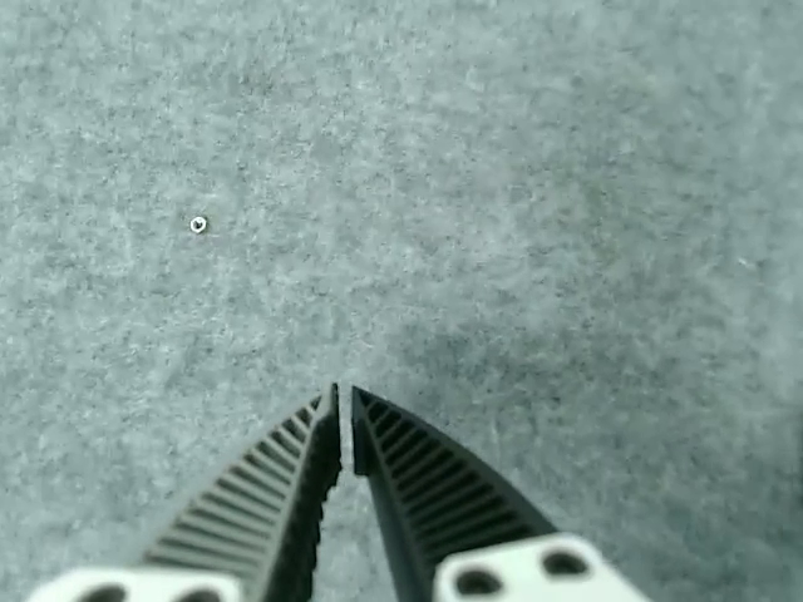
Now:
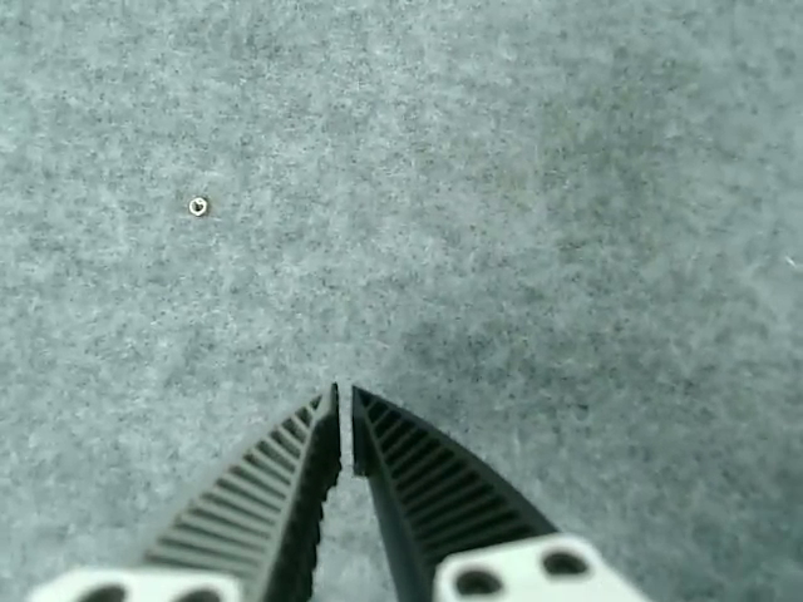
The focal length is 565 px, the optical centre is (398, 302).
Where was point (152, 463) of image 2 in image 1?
[153, 460]
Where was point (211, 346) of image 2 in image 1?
[209, 350]
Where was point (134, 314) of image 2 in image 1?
[139, 322]
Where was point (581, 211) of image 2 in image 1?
[547, 220]
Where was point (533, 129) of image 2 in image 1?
[501, 149]
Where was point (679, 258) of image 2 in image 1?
[639, 261]
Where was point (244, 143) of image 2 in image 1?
[240, 168]
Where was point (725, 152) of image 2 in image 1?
[676, 165]
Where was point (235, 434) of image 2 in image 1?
[231, 431]
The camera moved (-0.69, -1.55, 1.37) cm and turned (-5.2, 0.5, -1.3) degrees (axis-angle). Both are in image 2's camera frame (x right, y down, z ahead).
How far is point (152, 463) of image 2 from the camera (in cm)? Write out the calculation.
Same point in image 1: (153, 460)
Lens distortion: small
Corrected for the turn = (153, 460) rotated by (5.2, -0.5, 1.3) degrees = (149, 401)
Disparity in y = 401 - 463 = -62 px
Pixels from centre = 401 - 302 = 99 px
Depth = (focal length × move down - pixels from centre × move ahead) / disparity = (565 × (-1.55) - 99 × 1.37) / (-62) = (-875.75 - 135.63) / (-62) = -1011.38 / (-62) = 16.3 cm
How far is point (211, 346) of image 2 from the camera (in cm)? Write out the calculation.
Same point in image 1: (209, 350)
Lens distortion: small
Corrected for the turn = (209, 350) rotated by (5.2, -0.5, 1.3) degrees = (204, 294)
Disparity in y = 294 - 346 = -52 px
Pixels from centre = 294 - 302 = -8 px
Depth = (focal length × move down - pixels from centre × move ahead) / disparity = (565 × (-1.55) - (-8) × 1.37) / (-52) = (-875.75 - (-10.96)) / (-52) = -864.79 / (-52) = 16.6 cm
